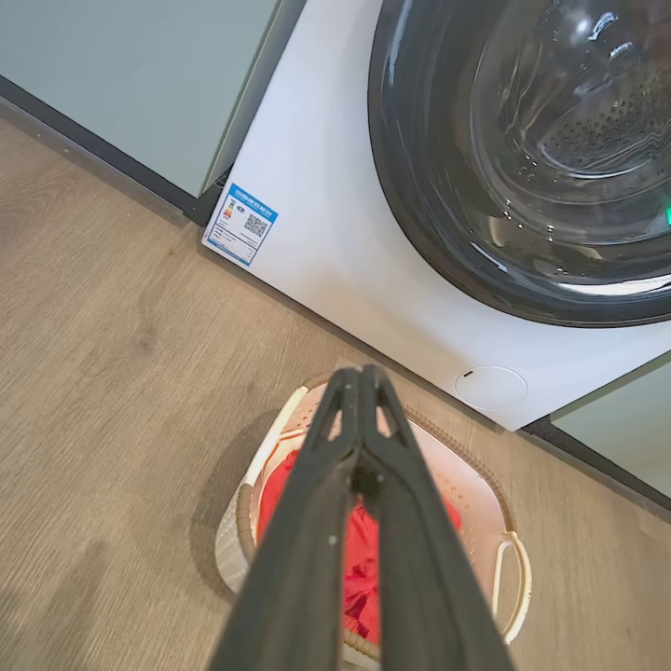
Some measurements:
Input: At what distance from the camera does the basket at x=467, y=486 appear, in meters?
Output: 0.54 meters
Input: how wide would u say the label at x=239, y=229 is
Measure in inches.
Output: 3 inches
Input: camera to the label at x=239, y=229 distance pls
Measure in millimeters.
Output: 623 millimeters
